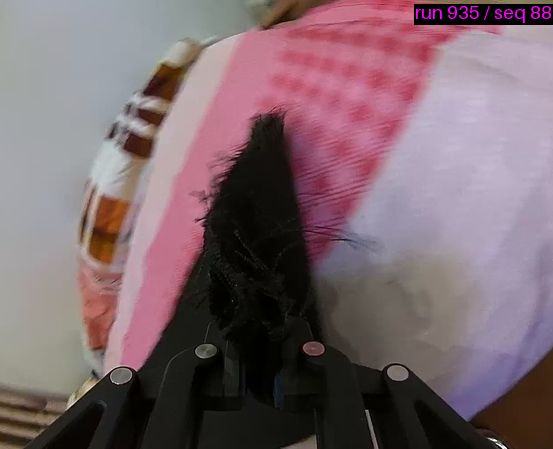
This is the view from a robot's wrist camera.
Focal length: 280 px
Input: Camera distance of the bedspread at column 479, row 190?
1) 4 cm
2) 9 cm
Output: 2
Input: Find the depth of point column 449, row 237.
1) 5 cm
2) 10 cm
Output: 2
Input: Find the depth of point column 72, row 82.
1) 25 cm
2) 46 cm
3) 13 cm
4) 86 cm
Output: 2
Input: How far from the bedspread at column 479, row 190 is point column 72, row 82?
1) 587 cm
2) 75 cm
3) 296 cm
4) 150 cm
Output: 2
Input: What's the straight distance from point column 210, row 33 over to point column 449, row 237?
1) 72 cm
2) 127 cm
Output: 1
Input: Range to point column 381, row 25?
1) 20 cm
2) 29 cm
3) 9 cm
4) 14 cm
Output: 4
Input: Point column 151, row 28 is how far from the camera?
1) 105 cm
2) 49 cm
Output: 2
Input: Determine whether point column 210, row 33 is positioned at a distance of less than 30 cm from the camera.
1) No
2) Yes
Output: 1
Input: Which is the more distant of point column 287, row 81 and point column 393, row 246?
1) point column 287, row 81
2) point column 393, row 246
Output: 1
